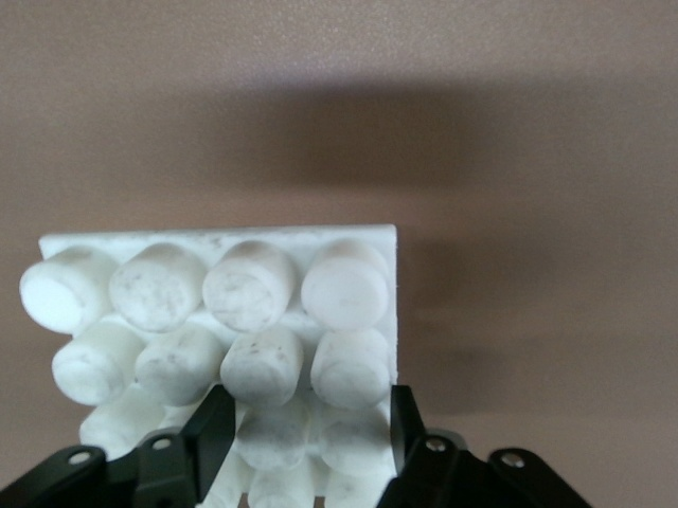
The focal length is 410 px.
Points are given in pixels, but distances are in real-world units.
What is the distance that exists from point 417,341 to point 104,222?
124mm

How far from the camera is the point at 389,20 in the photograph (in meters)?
0.12

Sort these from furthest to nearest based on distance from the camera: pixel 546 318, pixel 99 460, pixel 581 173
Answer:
pixel 546 318 > pixel 581 173 > pixel 99 460

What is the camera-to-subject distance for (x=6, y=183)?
14.5cm

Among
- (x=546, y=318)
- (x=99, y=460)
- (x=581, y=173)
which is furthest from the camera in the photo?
(x=546, y=318)

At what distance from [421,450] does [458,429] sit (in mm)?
67

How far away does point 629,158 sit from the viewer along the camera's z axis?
123 millimetres

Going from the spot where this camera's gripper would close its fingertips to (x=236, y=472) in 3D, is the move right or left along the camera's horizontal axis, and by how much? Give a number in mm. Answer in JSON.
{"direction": "left", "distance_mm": 30}

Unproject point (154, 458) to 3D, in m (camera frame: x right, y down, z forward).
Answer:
(-0.050, 0.054, 0.108)

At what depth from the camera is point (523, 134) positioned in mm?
124

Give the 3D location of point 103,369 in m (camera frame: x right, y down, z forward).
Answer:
(-0.085, 0.041, 0.145)

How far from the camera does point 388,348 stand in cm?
14.1

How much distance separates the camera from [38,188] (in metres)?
0.14

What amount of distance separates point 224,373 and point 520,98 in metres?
0.13

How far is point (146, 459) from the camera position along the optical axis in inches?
4.25

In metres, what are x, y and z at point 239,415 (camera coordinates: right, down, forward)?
(-0.038, 0.060, 0.152)

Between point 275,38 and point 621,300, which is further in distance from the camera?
point 621,300

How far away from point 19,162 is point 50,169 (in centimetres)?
1.1

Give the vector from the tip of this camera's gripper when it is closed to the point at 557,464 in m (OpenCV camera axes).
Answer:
(0.102, 0.029, 0.009)

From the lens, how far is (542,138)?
12.3 cm

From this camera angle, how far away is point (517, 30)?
11.3 centimetres

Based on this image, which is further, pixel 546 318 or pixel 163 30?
pixel 546 318

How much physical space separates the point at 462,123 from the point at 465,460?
0.10 meters

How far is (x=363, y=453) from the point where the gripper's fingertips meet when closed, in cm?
2.9

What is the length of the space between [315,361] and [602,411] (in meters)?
0.12

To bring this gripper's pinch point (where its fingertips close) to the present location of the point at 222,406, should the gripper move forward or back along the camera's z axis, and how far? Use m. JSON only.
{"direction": "back", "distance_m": 0.022}

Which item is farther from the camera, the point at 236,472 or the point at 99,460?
the point at 236,472
